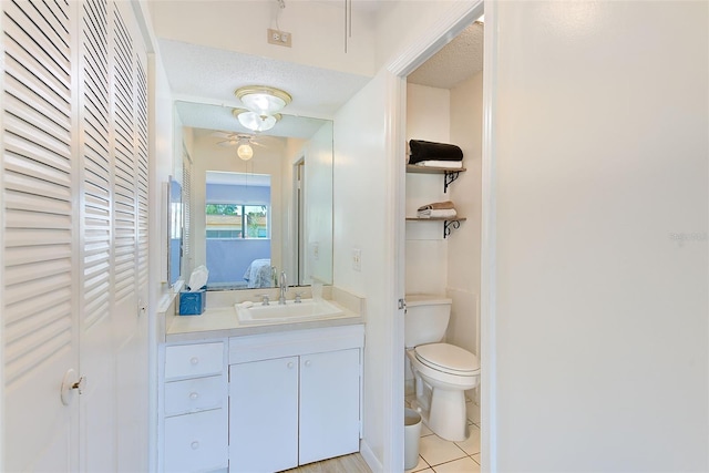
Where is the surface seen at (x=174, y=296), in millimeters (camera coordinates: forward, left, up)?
(1960, 1026, -341)

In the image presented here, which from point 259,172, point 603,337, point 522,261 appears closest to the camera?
point 603,337

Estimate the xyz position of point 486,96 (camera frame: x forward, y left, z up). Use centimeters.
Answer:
(109, -42, 44)

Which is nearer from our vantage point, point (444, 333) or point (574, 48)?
point (574, 48)

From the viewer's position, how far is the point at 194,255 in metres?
2.25

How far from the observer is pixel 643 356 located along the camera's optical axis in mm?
710

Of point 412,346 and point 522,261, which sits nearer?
point 522,261

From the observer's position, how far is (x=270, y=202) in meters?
2.45

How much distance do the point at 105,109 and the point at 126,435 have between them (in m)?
1.03

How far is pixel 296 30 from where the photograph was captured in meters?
1.73

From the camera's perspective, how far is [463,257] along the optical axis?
2604 mm

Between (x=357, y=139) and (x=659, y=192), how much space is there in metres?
1.67

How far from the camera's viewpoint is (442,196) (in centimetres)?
278

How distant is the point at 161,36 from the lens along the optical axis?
1.48 meters

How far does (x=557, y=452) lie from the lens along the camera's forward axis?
88 cm

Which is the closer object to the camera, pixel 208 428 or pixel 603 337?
pixel 603 337

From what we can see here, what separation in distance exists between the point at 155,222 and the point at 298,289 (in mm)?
1149

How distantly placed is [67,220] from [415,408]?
2468mm

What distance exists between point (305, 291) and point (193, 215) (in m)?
0.91

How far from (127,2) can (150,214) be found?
776mm

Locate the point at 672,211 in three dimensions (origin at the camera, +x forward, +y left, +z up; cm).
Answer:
(66, -61, 5)

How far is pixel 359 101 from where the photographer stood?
2.10 meters

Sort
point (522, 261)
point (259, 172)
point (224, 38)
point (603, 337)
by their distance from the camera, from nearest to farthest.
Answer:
point (603, 337) → point (522, 261) → point (224, 38) → point (259, 172)
